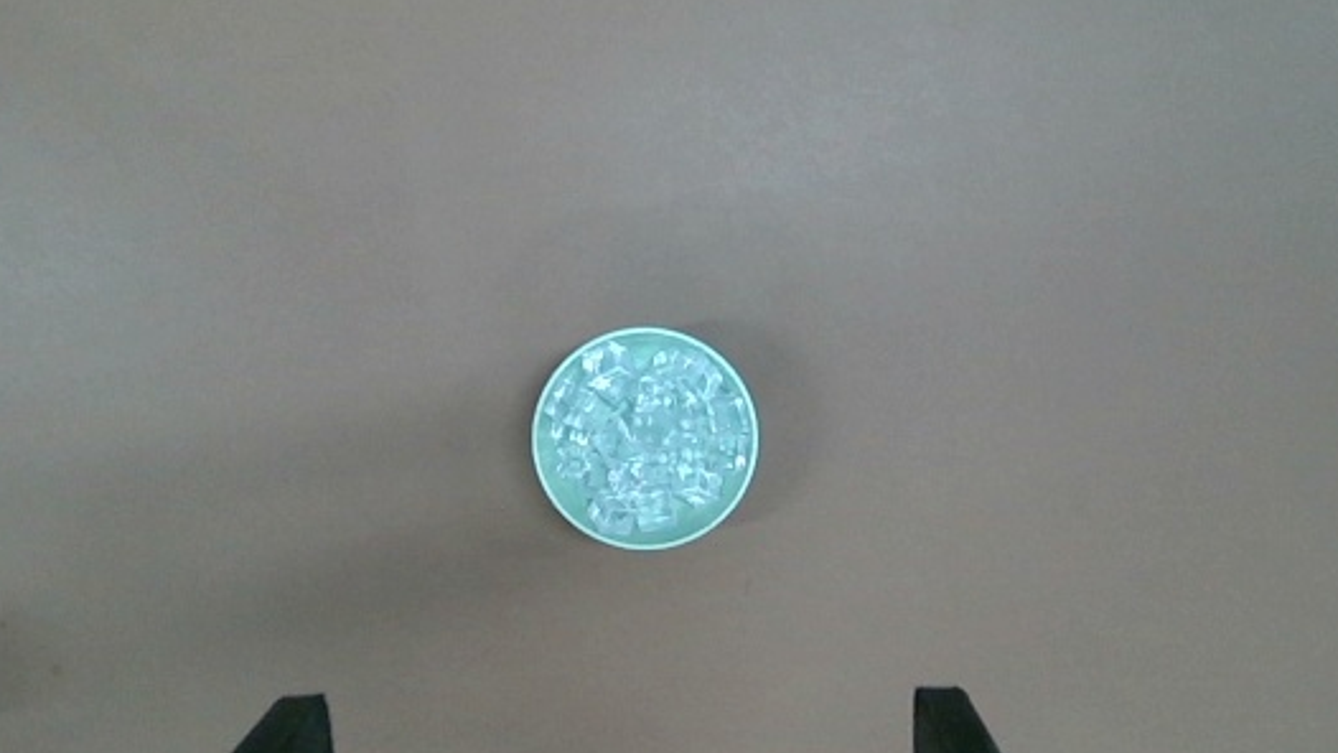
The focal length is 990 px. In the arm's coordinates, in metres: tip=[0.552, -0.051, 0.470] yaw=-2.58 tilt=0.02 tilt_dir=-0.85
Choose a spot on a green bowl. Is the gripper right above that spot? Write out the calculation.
Green bowl: at (568, 497)
Spot straight below the gripper: (668, 382)
Offset right in the picture ≈ -0.061 m
Offset up in the picture ≈ -0.069 m
Picture right, in the arm's axes = (cos(yaw), sin(yaw)) = (cos(-2.58), sin(-2.58)) = (-0.846, -0.533)
Picture up, in the arm's axes = (-sin(yaw), cos(yaw)) = (0.533, -0.846)
Move = offset right * picture right + offset up * picture up = -0.061 * (-0.846, -0.533) + (-0.069) * (0.533, -0.846) = (0.015, 0.091) m
Goal = tip + move = (0.552, -0.051) + (0.015, 0.091) = (0.567, 0.040) m
Distance to move = sqrt(0.015^2 + 0.091^2) = 0.092 m
Lined up (within 0.02 m)? 0.092 >= 0.02, so no
